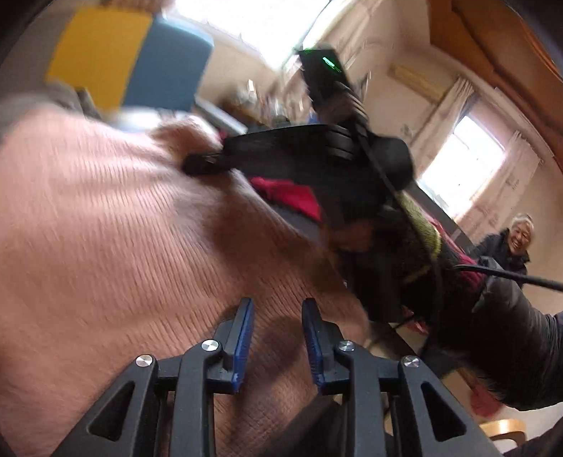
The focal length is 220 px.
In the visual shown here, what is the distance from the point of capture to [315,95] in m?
0.129

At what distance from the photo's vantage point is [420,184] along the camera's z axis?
2.604 metres

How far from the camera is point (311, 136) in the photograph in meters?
0.111

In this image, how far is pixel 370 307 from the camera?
15.2 cm

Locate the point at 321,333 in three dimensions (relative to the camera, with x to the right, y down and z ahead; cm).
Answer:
(1.7, 4.5, 8.5)

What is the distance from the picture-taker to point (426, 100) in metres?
2.264

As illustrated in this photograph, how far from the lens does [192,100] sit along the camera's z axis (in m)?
0.888

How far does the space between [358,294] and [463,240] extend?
3227mm

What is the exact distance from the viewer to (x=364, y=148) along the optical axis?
0.115 meters

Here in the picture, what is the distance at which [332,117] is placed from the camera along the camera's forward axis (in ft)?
0.407

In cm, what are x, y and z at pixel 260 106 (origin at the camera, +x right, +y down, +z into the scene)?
(-13.8, -84.5, 133.1)

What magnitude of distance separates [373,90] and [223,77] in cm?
242.5

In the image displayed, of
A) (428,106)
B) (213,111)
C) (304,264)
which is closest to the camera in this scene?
(304,264)

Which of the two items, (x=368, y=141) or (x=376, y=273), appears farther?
(x=376, y=273)

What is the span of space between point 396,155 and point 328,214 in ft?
0.211

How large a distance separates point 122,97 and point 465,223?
3780 mm

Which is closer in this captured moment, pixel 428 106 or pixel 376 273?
pixel 376 273
